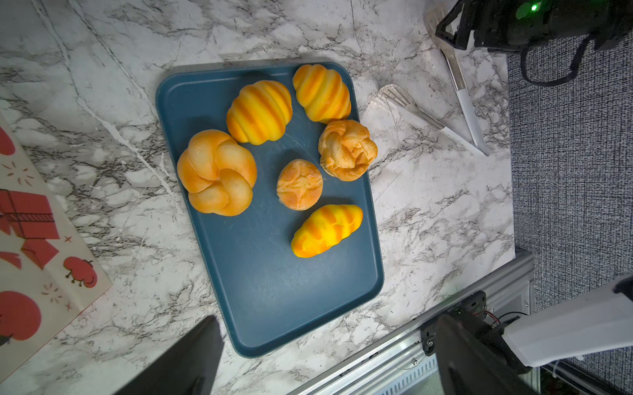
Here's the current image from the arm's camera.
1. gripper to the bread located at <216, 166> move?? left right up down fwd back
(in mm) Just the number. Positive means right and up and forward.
-124, 6, 184
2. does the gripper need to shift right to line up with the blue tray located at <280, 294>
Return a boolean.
false
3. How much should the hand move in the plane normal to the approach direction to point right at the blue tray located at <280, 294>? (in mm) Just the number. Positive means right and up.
-66, -188
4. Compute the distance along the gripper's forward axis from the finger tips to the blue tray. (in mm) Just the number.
185
